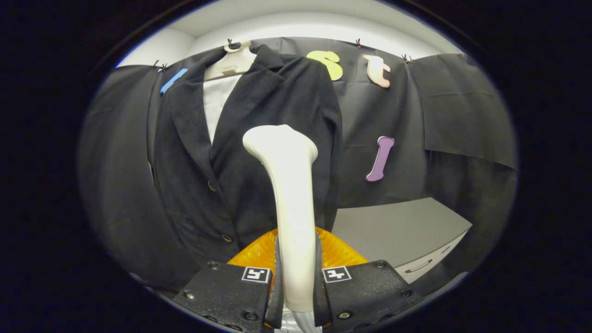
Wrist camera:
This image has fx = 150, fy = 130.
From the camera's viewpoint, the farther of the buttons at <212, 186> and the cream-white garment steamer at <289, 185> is the buttons.
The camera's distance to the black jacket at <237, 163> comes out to 229 millimetres.
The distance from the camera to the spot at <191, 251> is 247 millimetres.
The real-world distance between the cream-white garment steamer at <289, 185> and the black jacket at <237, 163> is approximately 141 millimetres.
